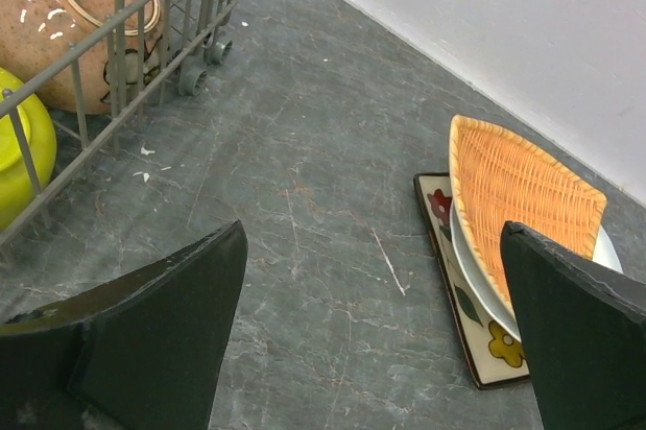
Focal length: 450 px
Operator: With the camera as the reference point, is the tan bowl at <30, 9> farther or closer than the woven tan plate at <513, 184>?
Robot: Closer
Operator: To widen the gripper's gap from the tan bowl at <30, 9>, is a move to the left or to the right needed?
Robot: Right
Operator: Tell me: which way should the gripper move sideways to line up with the woven tan plate at <513, 184>, left or right?
Robot: Right
Operator: Relative to the white plate at <501, 310>, is the gripper positioned on the left or the right in this image?
Robot: Left
Operator: is the tan bowl at <30, 9> down or up from the woven tan plate at <513, 184> in the photo? one word answer
Robot: Up
